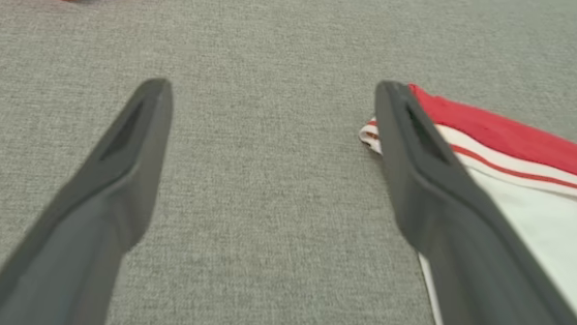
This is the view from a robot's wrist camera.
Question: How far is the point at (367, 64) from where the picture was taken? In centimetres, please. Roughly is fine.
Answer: 30 centimetres.

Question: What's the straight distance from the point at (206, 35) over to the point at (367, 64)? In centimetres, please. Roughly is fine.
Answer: 10 centimetres.

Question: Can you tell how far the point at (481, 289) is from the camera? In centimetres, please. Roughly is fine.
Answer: 7 centimetres.

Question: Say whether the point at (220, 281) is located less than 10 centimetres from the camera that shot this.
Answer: No.

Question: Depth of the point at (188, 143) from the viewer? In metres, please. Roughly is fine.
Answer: 0.24 metres.

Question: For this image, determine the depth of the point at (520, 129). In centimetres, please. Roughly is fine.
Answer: 27 centimetres.

